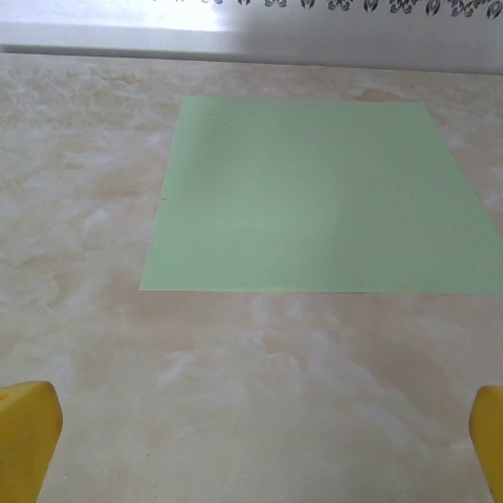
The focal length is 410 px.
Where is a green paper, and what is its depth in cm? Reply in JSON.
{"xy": [290, 196], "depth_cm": 25.3}
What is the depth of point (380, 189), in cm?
26.2
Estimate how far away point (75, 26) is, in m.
0.396
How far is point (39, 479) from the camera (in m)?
0.089
